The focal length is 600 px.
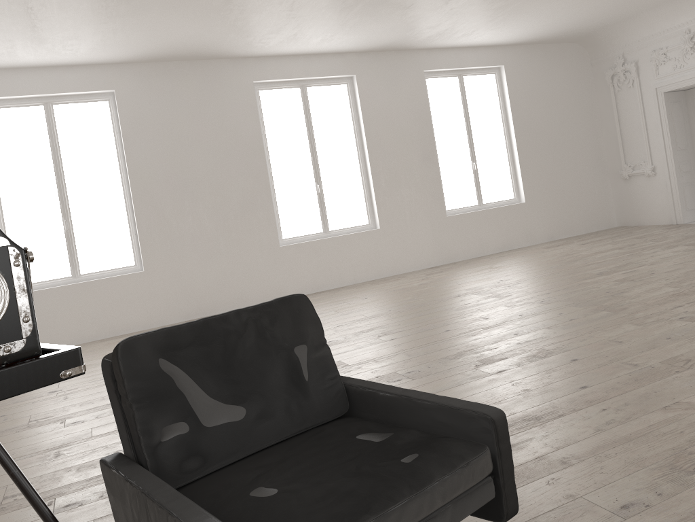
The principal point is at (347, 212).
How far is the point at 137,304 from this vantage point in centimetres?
855

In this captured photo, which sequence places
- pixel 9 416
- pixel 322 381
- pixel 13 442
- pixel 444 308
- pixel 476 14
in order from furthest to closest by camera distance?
pixel 476 14
pixel 444 308
pixel 9 416
pixel 13 442
pixel 322 381

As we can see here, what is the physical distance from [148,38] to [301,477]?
23.3 ft

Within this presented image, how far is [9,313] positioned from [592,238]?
1072 centimetres

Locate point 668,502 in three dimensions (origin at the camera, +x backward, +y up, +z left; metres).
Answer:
(-2.24, -1.08, -1.20)

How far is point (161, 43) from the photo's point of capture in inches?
316

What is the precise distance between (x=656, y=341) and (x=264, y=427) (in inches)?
128

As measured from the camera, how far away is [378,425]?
214 centimetres

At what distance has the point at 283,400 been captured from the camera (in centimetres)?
219

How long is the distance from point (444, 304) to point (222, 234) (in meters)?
3.81

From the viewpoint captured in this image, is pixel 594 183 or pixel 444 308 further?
pixel 594 183

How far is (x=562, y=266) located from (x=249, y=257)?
458 cm

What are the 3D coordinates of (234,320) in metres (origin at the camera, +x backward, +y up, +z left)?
(-2.24, -0.40, 0.42)

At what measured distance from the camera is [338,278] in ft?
32.1

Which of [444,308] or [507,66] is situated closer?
[444,308]

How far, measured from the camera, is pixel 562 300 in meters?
6.08

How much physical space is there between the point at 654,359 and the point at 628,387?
0.54 meters

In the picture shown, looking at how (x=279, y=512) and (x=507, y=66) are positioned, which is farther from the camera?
(x=507, y=66)

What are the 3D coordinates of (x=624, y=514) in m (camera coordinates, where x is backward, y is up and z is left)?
(-2.22, -1.11, -1.02)

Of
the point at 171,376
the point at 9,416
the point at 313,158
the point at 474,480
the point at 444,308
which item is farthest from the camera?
the point at 313,158

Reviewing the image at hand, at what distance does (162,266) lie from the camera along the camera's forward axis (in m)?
8.71

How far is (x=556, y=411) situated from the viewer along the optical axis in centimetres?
327

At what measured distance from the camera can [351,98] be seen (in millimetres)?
10201
